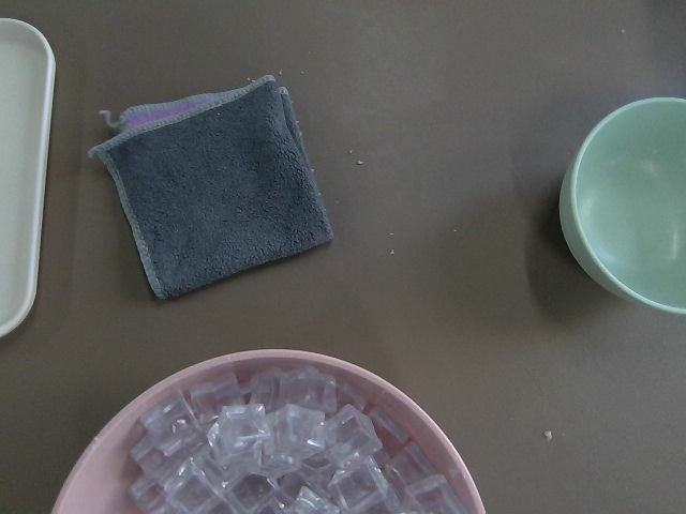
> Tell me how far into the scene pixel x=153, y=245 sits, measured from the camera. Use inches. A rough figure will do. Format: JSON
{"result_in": 13}
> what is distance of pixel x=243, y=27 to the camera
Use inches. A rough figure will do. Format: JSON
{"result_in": 14}
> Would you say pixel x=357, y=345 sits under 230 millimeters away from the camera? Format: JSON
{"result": false}
